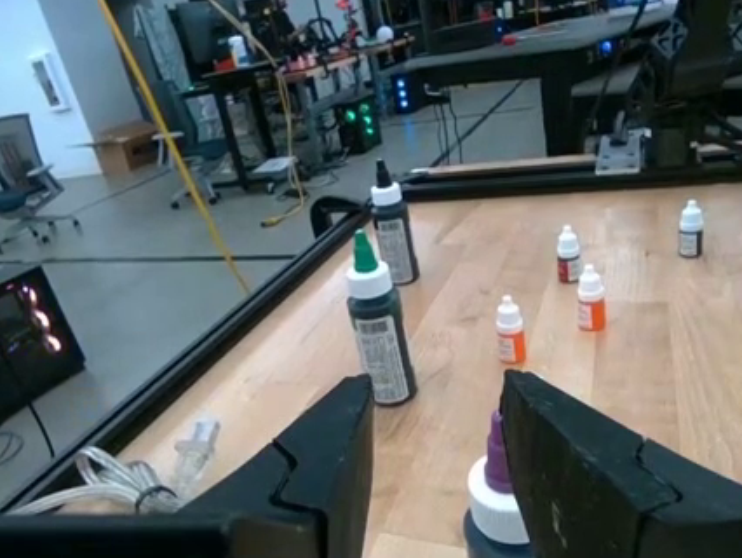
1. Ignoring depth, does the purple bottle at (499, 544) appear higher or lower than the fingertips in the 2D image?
Lower
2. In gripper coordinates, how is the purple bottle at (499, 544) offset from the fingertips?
0.035 m right, 0.111 m down and 0.073 m forward
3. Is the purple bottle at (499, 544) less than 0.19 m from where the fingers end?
Yep
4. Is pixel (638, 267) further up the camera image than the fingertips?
Yep
